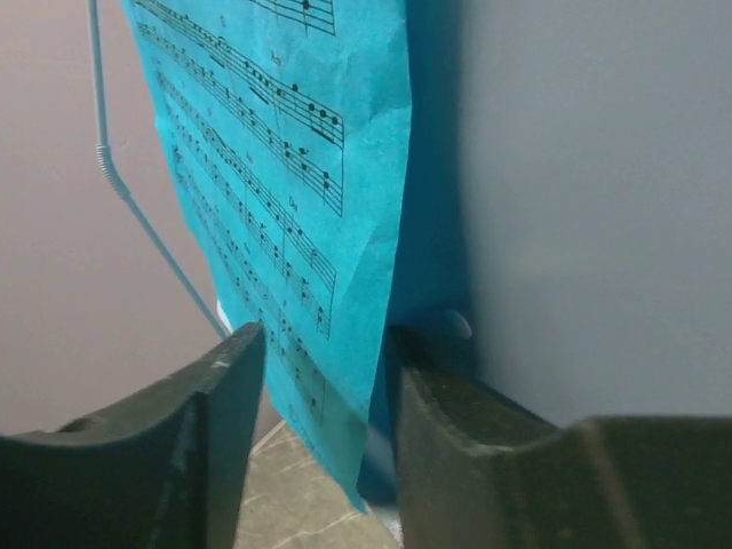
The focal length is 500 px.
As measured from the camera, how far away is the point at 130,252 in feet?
1.845

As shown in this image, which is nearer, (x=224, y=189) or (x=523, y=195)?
(x=523, y=195)

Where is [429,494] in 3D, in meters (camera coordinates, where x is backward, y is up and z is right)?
(-0.063, -0.028, 0.008)

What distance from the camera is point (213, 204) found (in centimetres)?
19.2

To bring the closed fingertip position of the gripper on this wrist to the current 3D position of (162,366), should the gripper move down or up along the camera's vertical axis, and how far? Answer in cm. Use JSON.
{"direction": "down", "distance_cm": 10.4}

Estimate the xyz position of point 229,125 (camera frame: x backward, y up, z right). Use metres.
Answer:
(-0.148, 0.045, -0.042)

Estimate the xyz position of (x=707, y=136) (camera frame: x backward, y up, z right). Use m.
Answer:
(-0.050, 0.013, 0.033)

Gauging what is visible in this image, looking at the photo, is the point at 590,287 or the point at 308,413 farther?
the point at 308,413

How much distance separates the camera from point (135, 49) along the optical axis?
0.491 m

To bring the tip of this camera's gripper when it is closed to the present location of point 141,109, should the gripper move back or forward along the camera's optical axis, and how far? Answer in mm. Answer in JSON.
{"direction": "forward", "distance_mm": 366}

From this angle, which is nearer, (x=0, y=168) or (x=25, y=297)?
(x=0, y=168)

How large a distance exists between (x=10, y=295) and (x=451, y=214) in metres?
0.570

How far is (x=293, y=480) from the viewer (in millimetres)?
692

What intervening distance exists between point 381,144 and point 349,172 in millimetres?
11

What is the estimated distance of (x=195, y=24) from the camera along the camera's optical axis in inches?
5.64

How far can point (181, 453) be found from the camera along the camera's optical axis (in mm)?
70

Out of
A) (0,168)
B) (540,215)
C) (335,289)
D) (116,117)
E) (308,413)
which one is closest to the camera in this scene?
(540,215)

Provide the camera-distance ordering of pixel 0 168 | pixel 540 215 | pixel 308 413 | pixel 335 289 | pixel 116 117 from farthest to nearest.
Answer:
pixel 116 117 > pixel 0 168 > pixel 308 413 > pixel 335 289 > pixel 540 215

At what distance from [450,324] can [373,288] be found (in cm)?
2.1

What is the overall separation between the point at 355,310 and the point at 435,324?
0.063 feet

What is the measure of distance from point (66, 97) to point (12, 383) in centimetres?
32.1

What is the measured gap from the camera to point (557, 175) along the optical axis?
2.57 inches

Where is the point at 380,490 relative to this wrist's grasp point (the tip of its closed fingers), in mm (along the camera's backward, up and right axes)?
(14, -41, 17)

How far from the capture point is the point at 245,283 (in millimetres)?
183

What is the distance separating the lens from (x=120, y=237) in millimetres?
549

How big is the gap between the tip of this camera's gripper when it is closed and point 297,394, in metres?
0.026

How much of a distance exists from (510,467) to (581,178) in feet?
0.123
